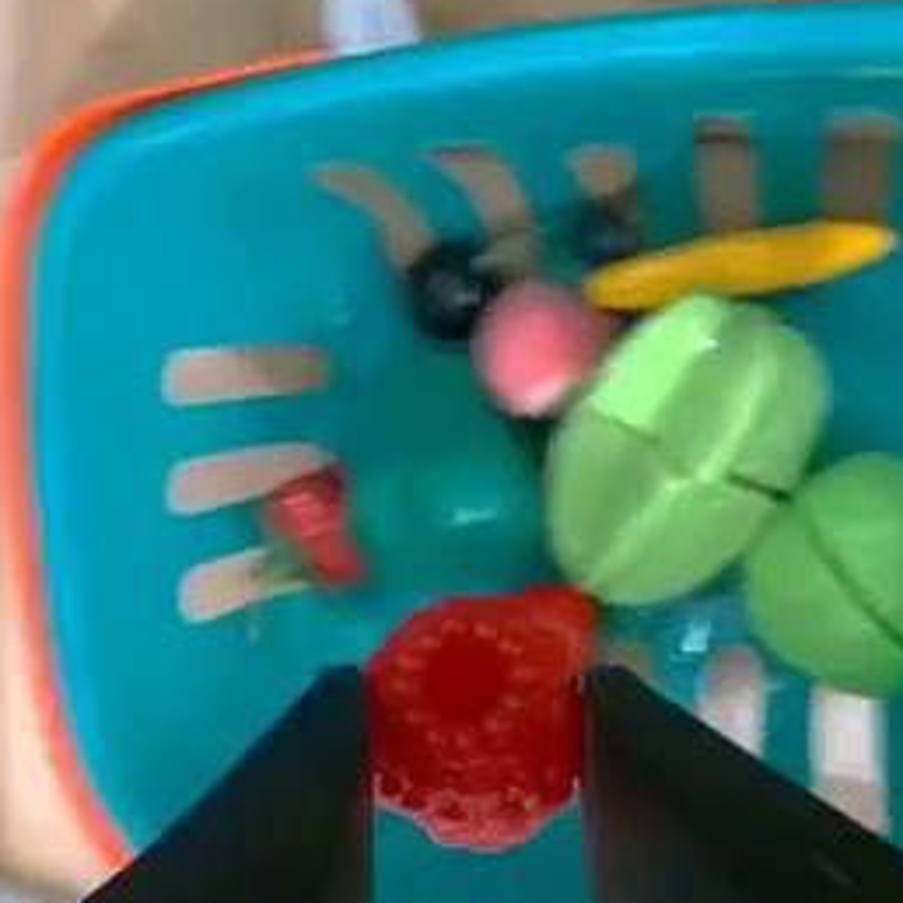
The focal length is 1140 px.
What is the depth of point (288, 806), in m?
0.08
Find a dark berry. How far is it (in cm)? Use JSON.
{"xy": [453, 295], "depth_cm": 27.3}
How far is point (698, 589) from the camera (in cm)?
25.8
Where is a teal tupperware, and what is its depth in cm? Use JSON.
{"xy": [117, 281], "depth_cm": 24.6}
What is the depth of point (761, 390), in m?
0.23
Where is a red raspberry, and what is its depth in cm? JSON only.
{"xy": [470, 722], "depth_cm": 10.3}
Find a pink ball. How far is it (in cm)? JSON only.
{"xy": [540, 341], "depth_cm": 25.6}
